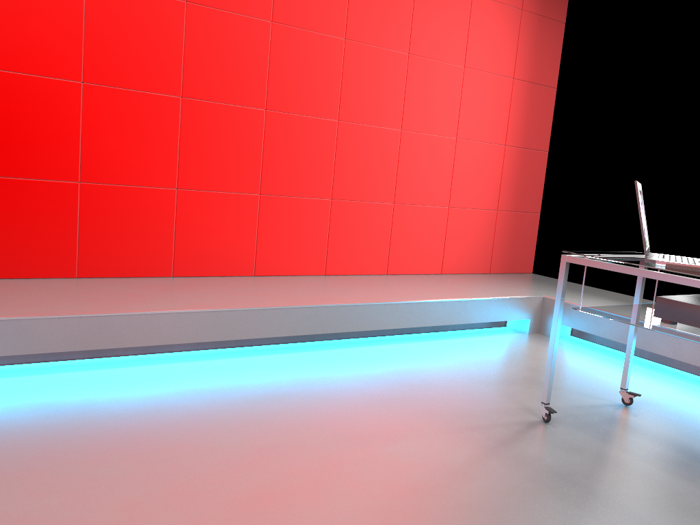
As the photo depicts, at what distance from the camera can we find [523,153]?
476 centimetres

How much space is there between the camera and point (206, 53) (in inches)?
132

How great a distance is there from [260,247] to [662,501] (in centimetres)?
252

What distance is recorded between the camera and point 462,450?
2.10 metres

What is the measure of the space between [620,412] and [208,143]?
251 cm

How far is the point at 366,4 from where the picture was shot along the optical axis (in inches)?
150

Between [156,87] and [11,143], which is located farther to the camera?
[156,87]

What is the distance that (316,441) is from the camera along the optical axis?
2.07m

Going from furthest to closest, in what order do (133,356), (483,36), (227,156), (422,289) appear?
(483,36), (422,289), (227,156), (133,356)

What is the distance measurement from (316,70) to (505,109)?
5.36 ft

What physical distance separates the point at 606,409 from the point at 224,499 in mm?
1768

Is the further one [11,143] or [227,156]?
[227,156]

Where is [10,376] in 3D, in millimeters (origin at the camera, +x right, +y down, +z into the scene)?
(-1346, 452, 2405)

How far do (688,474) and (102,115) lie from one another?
119 inches

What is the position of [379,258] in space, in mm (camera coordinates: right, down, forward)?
(206, -26, 4194)

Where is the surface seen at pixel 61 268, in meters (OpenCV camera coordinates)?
(-1.49, 0.03, 3.13)

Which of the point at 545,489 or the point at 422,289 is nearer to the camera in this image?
the point at 545,489

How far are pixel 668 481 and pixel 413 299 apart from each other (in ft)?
5.53

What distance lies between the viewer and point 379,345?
334 cm

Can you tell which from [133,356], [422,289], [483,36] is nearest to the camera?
[133,356]

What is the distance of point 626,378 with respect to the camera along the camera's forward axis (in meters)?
2.70

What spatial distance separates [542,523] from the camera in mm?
1676

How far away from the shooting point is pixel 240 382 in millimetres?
2570
